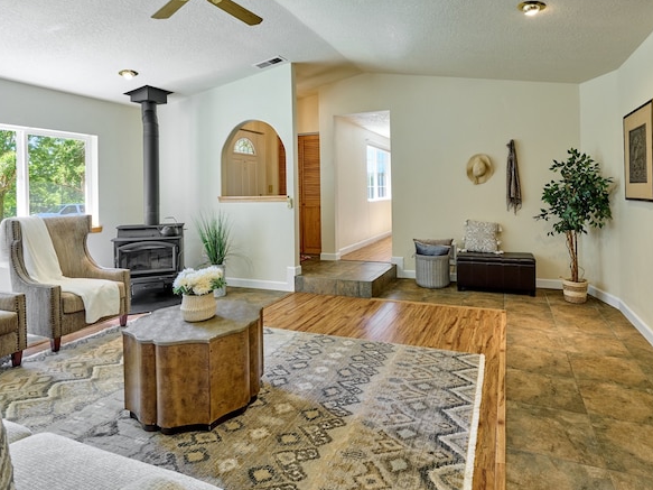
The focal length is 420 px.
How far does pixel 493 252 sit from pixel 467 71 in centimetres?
229

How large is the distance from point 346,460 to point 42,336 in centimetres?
298

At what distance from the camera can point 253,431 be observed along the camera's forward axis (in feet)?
7.27

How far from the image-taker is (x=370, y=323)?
412cm

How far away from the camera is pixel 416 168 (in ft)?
19.5

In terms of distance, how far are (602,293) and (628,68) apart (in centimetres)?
240

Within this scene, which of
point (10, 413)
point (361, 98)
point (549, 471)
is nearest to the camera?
point (549, 471)

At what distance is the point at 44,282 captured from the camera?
144 inches

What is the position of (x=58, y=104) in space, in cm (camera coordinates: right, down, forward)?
(-330, -172, 513)

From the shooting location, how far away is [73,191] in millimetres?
5492

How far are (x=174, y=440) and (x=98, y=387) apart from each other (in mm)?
940

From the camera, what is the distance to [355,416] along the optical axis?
7.72ft

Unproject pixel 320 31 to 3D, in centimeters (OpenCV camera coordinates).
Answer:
(-6, -223, 437)

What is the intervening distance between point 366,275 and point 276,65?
291 cm

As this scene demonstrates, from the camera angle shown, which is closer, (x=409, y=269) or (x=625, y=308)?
(x=625, y=308)

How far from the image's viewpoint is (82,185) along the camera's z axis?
18.4 ft

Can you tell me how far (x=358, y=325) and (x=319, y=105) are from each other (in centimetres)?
394

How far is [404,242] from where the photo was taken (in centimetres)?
612

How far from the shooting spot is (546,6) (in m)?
3.05

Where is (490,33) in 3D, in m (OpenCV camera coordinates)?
(1.47, -1.90, 3.75)

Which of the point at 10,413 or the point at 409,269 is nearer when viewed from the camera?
the point at 10,413

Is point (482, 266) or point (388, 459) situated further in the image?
point (482, 266)

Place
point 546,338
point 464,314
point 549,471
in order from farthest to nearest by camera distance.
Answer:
point 464,314 > point 546,338 > point 549,471
